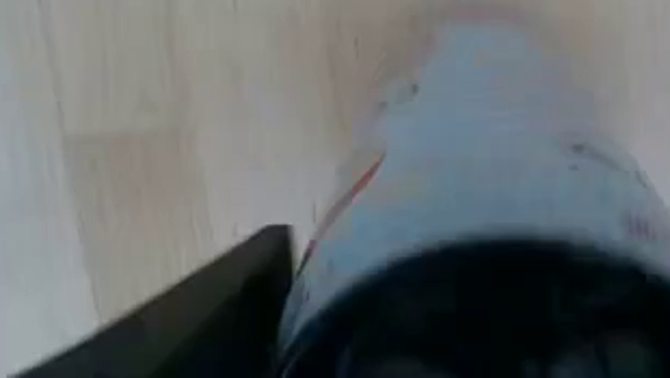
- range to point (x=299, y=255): 24.5cm
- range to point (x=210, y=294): 8.5cm
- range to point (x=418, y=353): 8.0cm
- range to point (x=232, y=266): 9.4cm
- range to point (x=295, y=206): 24.3cm
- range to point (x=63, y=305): 26.8cm
